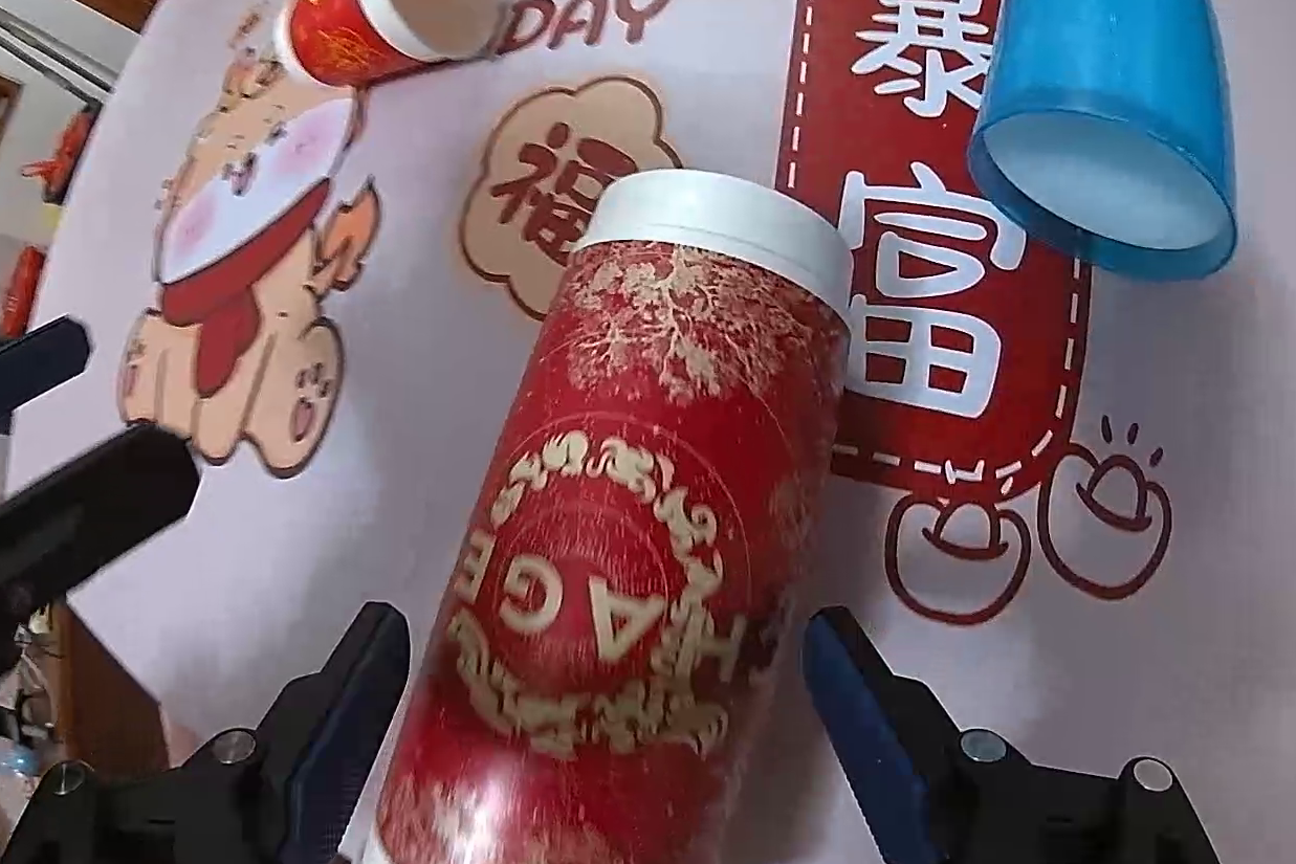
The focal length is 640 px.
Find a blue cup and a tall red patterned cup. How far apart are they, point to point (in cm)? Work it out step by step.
Blue cup: at (1103, 145), depth ≈ 9.8 cm
Tall red patterned cup: at (539, 863), depth ≈ 9.2 cm
Difference in the image plane ≈ 18.4 cm
Depth difference = 9.8 − 9.2 = 0.6 cm
Straight-line distance = √(difference in the image plane² + depth difference²) = √(18.4² + 0.6²) = 18.4 cm
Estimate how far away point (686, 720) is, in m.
0.101
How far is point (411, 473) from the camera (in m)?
0.212
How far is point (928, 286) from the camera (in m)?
0.155
